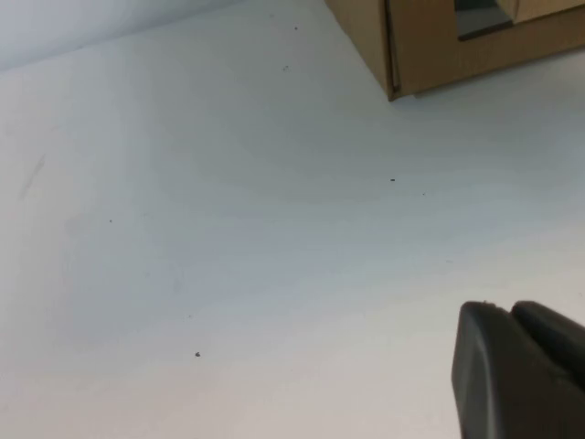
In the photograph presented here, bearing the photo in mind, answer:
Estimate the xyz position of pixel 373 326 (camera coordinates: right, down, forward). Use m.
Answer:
(0.042, 0.054, 0.295)

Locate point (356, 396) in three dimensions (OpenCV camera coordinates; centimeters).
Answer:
(3.0, 8.3, 26.9)

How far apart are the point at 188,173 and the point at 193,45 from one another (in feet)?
0.863

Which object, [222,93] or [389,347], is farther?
[222,93]

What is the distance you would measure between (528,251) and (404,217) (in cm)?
7.5

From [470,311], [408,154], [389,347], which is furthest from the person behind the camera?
[408,154]

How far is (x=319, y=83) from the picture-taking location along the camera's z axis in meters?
0.504

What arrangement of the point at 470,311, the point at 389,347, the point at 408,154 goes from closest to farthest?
the point at 470,311
the point at 389,347
the point at 408,154

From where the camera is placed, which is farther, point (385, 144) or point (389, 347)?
point (385, 144)

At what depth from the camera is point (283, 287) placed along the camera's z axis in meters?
0.328

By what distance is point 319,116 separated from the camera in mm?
462

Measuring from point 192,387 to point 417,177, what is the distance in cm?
19.6

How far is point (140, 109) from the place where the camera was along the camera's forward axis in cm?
55.7

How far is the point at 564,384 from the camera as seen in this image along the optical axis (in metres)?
0.084

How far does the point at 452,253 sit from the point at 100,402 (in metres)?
0.212

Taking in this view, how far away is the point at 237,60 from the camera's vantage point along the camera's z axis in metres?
0.586

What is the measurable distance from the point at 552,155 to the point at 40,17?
61.6 cm

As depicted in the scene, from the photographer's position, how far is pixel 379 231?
1.125 ft

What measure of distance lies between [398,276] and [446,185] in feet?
0.269

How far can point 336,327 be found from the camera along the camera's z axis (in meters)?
0.299

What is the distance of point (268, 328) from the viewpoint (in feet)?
1.017

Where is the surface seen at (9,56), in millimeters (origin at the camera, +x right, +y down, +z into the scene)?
(-359, -213, 706)
